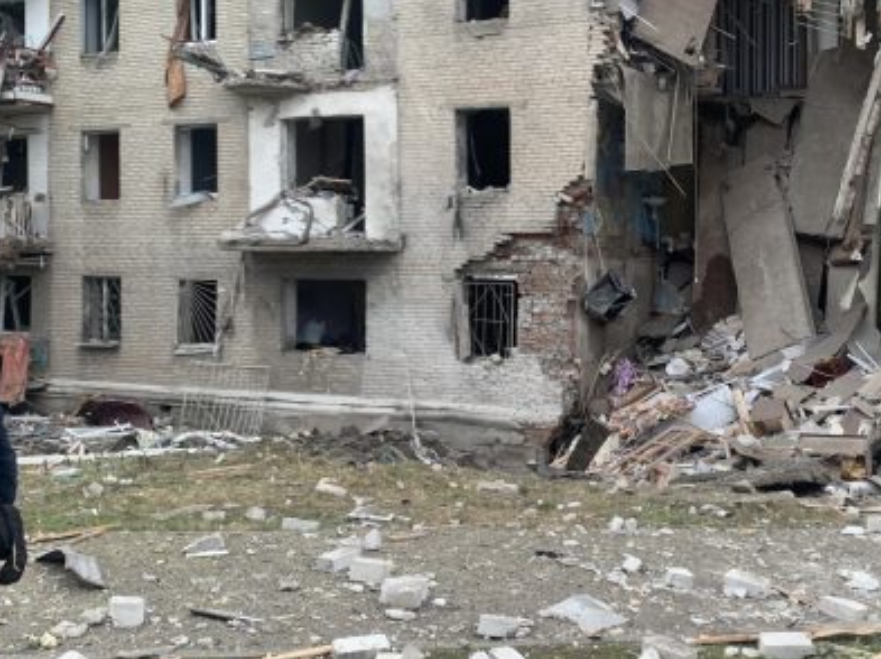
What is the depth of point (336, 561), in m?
7.398
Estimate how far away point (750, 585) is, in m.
6.781
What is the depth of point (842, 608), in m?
6.312
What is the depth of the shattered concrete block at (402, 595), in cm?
644.9
